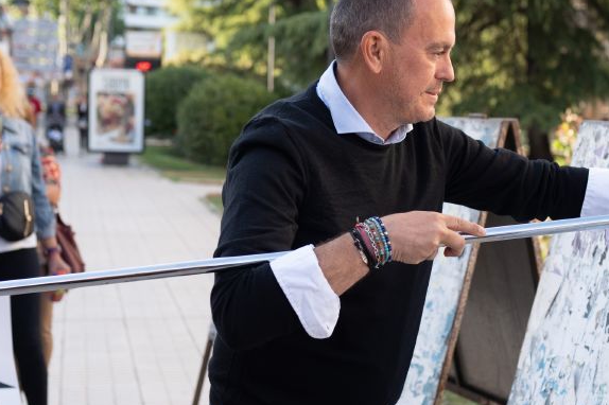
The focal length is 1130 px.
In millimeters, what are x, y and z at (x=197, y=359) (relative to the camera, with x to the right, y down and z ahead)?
(-781, 1159, 8374)

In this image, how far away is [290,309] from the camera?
6.60 feet

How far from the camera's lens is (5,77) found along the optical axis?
5.48 meters

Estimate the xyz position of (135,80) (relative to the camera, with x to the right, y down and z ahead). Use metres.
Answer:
(-4.10, -2.97, 28.30)

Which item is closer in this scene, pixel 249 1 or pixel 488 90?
pixel 488 90

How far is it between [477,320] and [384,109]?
106 inches

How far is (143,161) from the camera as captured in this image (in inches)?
1258

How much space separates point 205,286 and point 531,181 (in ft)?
28.8

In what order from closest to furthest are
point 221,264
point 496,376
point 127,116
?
1. point 221,264
2. point 496,376
3. point 127,116

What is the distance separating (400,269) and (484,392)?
2654 mm

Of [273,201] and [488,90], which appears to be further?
[488,90]

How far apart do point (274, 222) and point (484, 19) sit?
18119mm

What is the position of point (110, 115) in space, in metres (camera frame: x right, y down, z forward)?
(-4.78, -2.15, 28.81)

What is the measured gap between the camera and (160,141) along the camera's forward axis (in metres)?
42.0

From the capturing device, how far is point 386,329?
2337mm

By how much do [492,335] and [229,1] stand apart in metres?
28.1

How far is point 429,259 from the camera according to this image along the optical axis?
7.11 ft

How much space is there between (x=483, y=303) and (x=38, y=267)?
7.27 ft

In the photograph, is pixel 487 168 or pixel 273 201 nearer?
pixel 273 201

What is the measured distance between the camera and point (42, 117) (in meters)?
50.4

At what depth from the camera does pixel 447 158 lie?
2600 mm

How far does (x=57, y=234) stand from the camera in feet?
20.6

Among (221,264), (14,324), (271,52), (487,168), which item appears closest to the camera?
(221,264)
